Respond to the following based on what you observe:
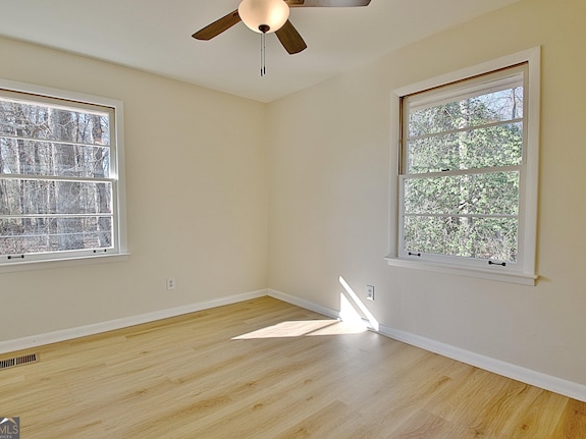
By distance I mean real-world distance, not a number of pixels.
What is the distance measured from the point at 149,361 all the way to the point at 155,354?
0.35ft

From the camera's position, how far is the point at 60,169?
2866 mm

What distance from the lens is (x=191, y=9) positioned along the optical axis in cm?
224

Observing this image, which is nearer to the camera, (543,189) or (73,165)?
(543,189)

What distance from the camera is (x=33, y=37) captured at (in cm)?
254

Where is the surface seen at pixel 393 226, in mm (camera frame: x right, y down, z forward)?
(937, 66, 3029)

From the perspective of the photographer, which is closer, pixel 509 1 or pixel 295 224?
pixel 509 1

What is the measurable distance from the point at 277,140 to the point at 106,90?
2008mm

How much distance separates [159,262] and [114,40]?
2137 millimetres

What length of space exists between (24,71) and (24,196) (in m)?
1.06

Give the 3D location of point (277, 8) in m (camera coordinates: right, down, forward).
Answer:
(-0.08, -1.12, 1.71)

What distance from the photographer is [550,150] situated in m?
2.19

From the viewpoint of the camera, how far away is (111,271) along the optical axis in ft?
10.3

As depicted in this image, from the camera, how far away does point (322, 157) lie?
12.0ft

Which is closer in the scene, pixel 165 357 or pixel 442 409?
pixel 442 409

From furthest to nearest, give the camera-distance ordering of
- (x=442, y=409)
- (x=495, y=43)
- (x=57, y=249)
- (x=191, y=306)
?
(x=191, y=306)
(x=57, y=249)
(x=495, y=43)
(x=442, y=409)

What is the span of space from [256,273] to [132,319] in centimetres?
162

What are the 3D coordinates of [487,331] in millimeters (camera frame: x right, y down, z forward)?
(1453, 839, 2460)

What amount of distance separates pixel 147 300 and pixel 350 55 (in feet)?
10.5

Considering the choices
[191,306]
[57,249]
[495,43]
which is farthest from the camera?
[191,306]

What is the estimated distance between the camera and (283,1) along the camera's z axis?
1.72 m

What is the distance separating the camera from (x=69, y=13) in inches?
88.6

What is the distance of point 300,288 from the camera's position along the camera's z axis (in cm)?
401
